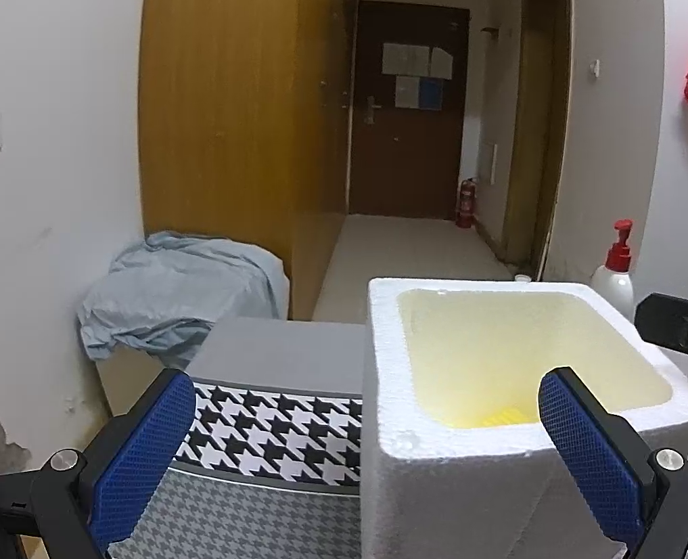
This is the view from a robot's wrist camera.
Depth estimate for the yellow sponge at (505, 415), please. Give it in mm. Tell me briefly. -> Approximately 326 mm.
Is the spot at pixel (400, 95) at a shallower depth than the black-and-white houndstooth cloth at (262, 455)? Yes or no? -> No
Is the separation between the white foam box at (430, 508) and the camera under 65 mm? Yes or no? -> No
